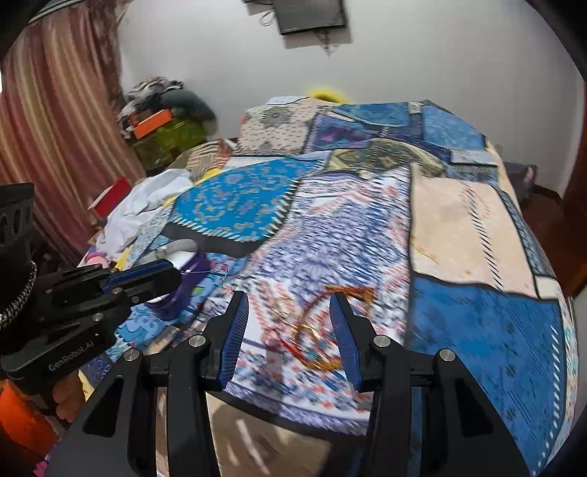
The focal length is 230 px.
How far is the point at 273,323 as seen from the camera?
0.165m

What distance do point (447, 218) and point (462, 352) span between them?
0.166 meters

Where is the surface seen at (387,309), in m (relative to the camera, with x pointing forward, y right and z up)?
(0.150, 0.075, -0.049)

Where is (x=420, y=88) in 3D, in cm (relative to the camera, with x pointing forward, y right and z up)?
(94.0, 80.2, 92.1)

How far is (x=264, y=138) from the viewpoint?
0.592 meters

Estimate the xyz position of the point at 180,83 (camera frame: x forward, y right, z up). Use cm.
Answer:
(128.9, -81.4, 123.1)

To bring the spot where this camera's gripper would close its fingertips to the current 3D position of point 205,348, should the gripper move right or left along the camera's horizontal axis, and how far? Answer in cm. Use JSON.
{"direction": "left", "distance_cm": 3.1}

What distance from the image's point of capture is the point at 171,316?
219 mm

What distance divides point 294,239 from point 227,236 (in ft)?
0.423

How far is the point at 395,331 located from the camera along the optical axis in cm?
13.6

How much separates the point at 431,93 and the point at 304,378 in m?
1.538

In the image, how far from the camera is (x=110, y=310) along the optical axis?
9.7 centimetres

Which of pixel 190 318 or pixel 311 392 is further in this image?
pixel 190 318

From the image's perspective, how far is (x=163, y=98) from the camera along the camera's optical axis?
3.863 ft

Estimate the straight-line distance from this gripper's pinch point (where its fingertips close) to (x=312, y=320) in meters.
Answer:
0.040

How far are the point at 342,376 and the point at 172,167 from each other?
4.136 ft

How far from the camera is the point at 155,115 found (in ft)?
3.841

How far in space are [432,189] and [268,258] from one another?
22.4cm

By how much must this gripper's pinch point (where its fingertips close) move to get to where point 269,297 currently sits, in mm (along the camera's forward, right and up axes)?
(52, -15, -7)

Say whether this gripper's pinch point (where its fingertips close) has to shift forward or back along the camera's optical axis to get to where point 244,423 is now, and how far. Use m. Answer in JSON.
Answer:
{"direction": "back", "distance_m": 0.030}

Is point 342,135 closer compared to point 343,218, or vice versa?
point 343,218

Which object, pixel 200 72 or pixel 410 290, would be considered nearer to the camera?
pixel 410 290

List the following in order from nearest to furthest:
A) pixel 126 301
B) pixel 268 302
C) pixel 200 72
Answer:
pixel 126 301 < pixel 268 302 < pixel 200 72

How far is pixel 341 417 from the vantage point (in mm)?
96

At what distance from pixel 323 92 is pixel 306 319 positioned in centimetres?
146.6

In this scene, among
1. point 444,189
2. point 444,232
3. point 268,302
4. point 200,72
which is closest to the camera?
point 268,302

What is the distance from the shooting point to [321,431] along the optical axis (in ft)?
0.297
